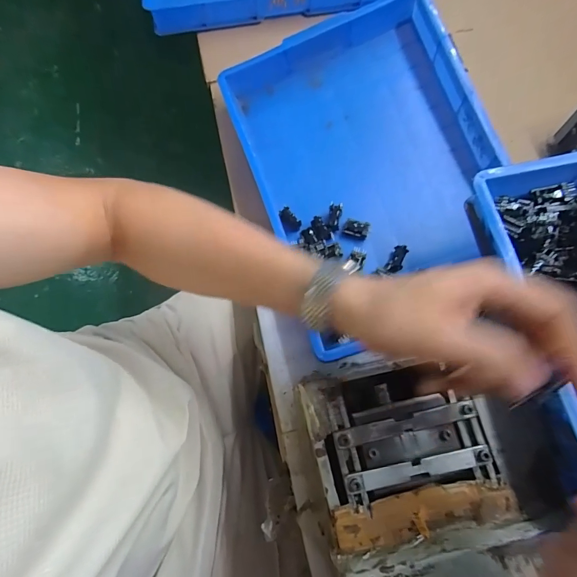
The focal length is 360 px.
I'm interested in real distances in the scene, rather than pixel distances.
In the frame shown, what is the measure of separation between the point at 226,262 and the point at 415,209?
0.29 meters

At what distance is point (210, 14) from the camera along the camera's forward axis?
53.0 centimetres

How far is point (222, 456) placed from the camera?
45.6 centimetres

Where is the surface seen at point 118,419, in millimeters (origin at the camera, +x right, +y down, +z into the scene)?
(-151, 117, 316)

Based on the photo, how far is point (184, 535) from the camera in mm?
369

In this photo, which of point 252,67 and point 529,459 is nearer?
point 529,459

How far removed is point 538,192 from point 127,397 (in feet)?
1.42

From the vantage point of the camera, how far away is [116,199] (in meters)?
0.30

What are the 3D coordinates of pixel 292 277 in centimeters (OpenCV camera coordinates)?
(0.3, -0.8, 26.5)

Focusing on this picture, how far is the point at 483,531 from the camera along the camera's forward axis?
274 mm

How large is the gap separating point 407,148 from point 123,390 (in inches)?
17.37

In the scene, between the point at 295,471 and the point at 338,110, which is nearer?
the point at 295,471

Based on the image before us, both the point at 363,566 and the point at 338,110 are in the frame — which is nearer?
the point at 363,566

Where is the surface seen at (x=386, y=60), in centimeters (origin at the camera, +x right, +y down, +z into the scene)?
(13.2, -30.9, 48.2)

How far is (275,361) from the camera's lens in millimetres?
407

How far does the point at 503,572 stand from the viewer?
0.26 meters

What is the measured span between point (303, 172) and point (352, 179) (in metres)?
0.07

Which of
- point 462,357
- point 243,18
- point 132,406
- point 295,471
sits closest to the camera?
point 462,357

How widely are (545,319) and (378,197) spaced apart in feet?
1.04

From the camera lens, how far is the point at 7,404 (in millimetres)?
239

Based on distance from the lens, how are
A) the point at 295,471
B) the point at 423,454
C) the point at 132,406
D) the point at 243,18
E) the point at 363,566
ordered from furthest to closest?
the point at 243,18 > the point at 295,471 > the point at 132,406 > the point at 423,454 > the point at 363,566

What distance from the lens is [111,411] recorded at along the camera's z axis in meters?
0.32

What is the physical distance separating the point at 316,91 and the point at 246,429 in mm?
481
